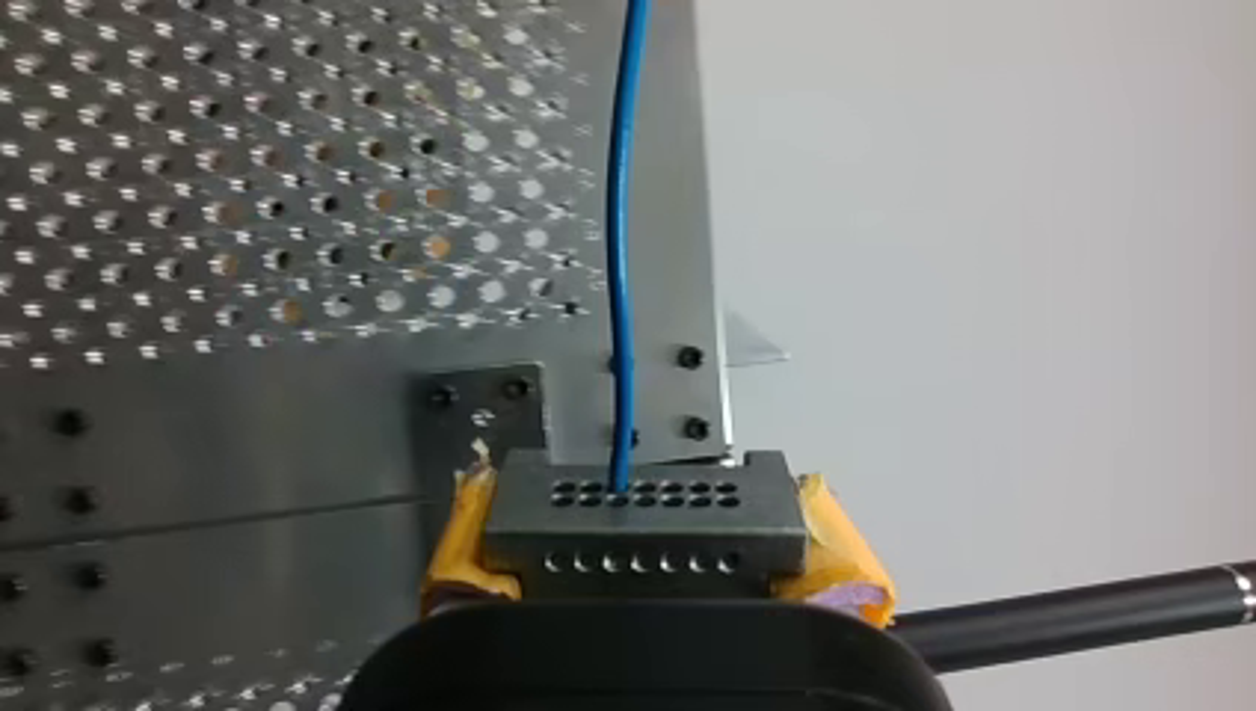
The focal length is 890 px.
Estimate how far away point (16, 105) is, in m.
0.334
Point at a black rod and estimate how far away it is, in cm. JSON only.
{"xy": [1082, 605], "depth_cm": 43.3}
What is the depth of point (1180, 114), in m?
0.407
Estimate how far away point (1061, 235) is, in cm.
41.4
